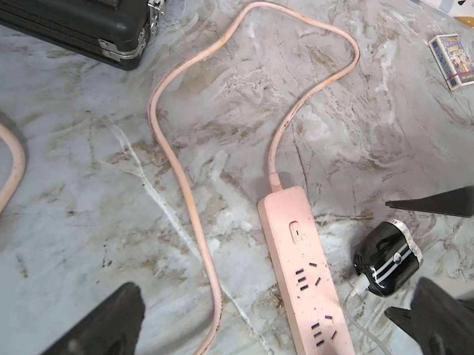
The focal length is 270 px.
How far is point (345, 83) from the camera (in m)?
0.365
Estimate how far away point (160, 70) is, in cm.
27.5
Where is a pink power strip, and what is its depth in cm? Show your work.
Pixel: (310, 297)
Endpoints: (280, 292), (331, 276)
Apparent span = sqrt((331 - 280)^2 + (292 - 276)^2) = 53 px
Physical span: about 4.7 cm
Distance = focal length * physical span / apparent span = 270 * 4.7 / 53 = 23.9 cm
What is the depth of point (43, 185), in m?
0.213
